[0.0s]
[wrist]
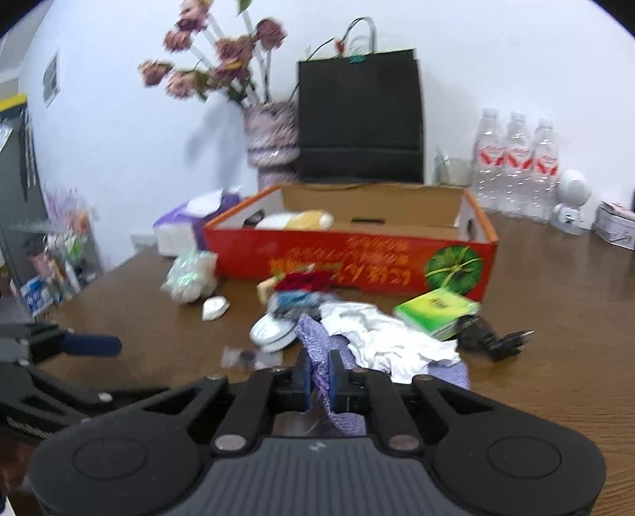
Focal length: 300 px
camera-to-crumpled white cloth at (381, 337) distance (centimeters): 20.7
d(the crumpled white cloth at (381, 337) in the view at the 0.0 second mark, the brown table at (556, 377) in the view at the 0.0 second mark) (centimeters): 16.2
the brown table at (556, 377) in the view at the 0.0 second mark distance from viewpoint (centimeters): 17.9
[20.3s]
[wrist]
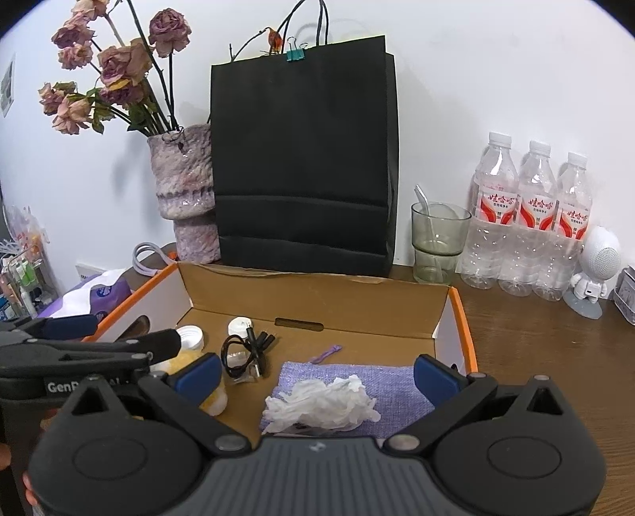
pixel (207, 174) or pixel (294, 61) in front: pixel (294, 61)
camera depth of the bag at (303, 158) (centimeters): 33.9
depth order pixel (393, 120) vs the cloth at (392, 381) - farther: pixel (393, 120)
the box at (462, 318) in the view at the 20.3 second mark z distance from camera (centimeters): 22.5
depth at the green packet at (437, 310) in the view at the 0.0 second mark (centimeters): 24.5
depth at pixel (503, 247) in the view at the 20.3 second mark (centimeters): 35.5
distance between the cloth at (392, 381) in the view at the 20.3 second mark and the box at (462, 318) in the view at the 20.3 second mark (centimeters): 8.4
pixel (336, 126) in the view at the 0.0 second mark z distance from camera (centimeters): 52.5
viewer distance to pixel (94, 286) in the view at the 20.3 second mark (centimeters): 26.7
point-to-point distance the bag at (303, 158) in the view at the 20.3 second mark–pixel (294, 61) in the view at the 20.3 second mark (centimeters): 13.4
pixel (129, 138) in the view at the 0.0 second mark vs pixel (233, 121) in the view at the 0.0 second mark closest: pixel (233, 121) in the view at the 0.0 second mark
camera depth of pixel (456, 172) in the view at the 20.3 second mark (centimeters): 37.6
